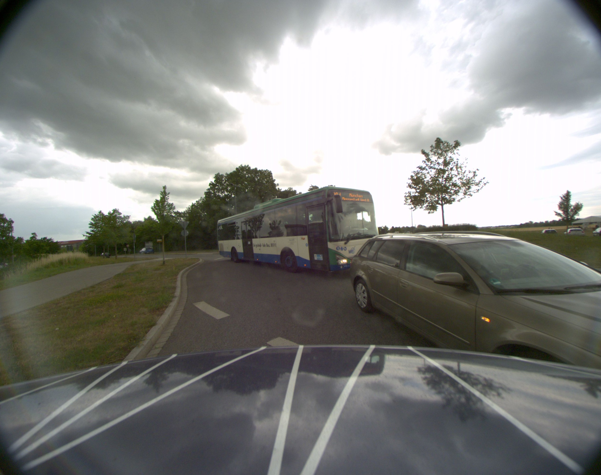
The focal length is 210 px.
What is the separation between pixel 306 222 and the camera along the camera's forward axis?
7.13 meters

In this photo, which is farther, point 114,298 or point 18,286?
point 18,286

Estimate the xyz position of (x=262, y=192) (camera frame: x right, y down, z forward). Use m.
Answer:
(-7.79, -9.39, 42.23)

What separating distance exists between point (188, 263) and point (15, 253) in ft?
68.9

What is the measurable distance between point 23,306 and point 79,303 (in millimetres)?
1635

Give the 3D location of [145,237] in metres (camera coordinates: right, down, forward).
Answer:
(-46.41, -0.66, 62.58)

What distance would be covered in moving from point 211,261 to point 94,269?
330 inches

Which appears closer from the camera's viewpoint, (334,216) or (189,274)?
(334,216)

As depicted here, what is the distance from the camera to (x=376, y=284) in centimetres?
330

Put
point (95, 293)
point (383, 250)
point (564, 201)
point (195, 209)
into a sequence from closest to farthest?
1. point (383, 250)
2. point (95, 293)
3. point (564, 201)
4. point (195, 209)

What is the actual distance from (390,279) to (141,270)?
1429cm

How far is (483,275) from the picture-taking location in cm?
313

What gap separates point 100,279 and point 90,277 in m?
1.67

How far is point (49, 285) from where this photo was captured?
9170mm

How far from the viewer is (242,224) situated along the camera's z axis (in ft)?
38.7

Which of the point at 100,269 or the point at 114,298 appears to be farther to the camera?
the point at 100,269

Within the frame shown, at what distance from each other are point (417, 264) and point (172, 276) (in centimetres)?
980

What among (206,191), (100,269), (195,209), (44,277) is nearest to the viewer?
(44,277)

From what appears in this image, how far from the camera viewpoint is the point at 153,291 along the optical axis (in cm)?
675

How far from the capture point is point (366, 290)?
11.8 ft

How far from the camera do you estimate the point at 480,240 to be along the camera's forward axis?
472 inches

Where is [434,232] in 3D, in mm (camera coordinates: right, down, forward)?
(9970, -525, 15870)

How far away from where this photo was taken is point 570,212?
80.7ft
